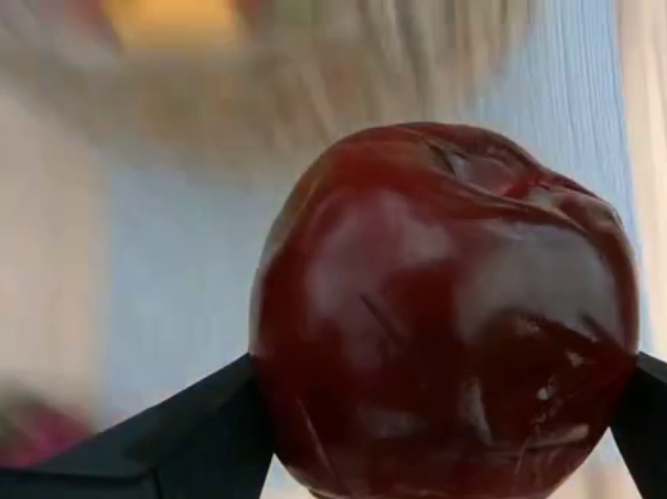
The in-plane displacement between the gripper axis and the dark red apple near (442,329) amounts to 0.2 inches to the left and 0.9 inches up.
